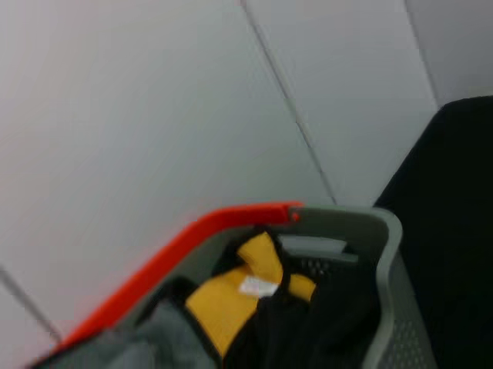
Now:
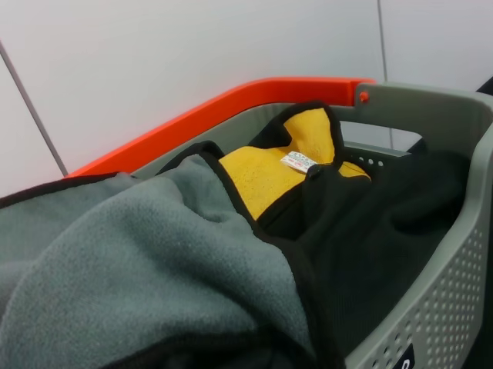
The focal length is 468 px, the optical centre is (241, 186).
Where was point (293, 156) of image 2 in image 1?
[247, 283]
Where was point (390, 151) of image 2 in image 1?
[330, 253]
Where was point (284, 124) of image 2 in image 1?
[237, 252]
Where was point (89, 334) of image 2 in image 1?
out of view
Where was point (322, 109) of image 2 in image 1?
[265, 233]
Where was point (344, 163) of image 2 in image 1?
[293, 276]
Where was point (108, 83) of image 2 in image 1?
[85, 254]
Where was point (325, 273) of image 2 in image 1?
out of view
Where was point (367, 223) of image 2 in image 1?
[304, 350]
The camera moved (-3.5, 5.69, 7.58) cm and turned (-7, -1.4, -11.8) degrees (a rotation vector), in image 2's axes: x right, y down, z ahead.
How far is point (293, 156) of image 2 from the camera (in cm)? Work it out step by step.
Match in image 1: (247, 283)
Lens distortion: small
With the camera's turn undone = (247, 283) rotated by (7, 1.4, 11.8) degrees = (244, 225)
Shift in y = 225 − 156 = 69 px
Pixels from centre = 225 − 186 = 39 px
Depth = (focal length × move down − pixels from centre × move ahead) / shift = (468 × 5.69 − 39 × 7.58) / 69 = (2662.92 − 295.62) / 69 = 2367.3 / 69 = 34.3 cm
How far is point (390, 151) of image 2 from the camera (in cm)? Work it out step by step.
Match in image 1: (330, 253)
Lens distortion: small
With the camera's turn undone = (330, 253) rotated by (7, 1.4, 11.8) degrees = (331, 214)
Shift in y = 214 − 151 = 63 px
Pixels from centre = 214 − 186 = 28 px
Depth = (focal length × move down − pixels from centre × move ahead) / shift = (468 × 5.69 − 28 × 7.58) / 63 = (2662.92 − 212.24) / 63 = 2450.68 / 63 = 38.9 cm
